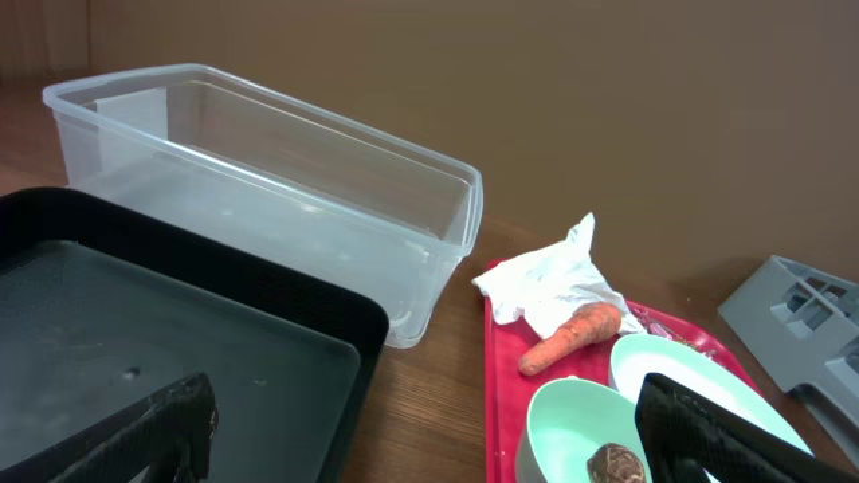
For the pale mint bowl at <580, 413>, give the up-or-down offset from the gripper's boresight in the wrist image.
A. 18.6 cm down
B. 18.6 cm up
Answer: A
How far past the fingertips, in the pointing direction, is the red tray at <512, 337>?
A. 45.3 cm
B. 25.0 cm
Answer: B
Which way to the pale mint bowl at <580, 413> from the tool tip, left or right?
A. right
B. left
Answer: A
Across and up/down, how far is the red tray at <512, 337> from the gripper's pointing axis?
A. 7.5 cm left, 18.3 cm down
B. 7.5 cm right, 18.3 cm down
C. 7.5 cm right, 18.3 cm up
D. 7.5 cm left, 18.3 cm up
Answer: B
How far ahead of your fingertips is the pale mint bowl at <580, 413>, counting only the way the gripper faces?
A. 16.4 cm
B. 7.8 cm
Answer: A
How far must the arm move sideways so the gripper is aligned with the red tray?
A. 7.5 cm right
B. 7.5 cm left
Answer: A
